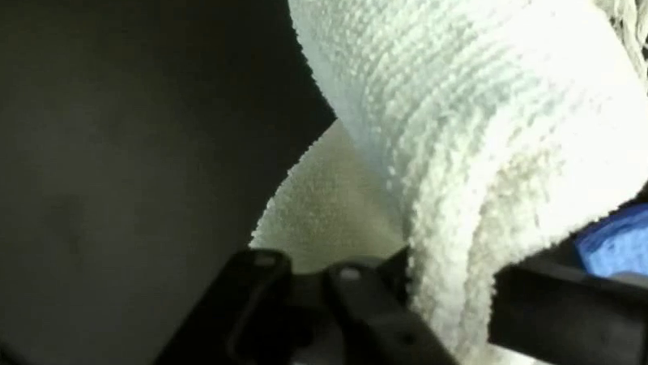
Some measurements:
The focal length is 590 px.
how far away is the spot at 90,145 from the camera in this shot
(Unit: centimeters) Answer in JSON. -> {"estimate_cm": 33.9}
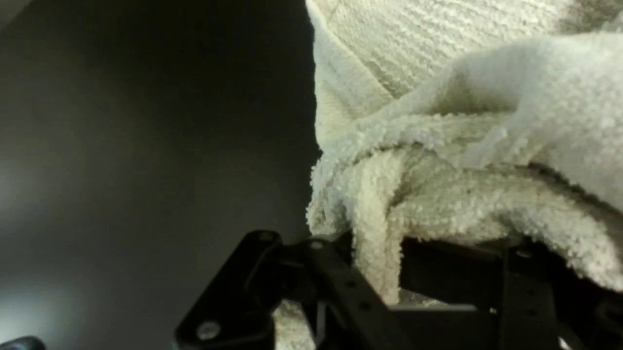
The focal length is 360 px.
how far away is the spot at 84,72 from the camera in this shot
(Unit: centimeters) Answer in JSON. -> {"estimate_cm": 24.2}
